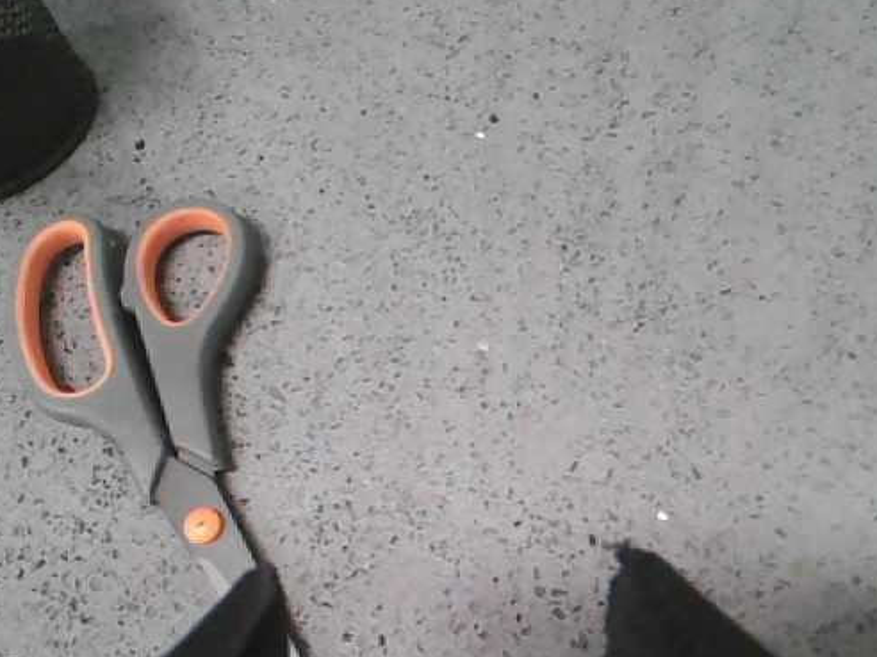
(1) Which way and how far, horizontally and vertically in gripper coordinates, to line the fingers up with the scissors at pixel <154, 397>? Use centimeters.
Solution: 8.4 left, 2.0 down
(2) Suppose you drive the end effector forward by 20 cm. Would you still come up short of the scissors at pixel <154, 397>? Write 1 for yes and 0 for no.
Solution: 0
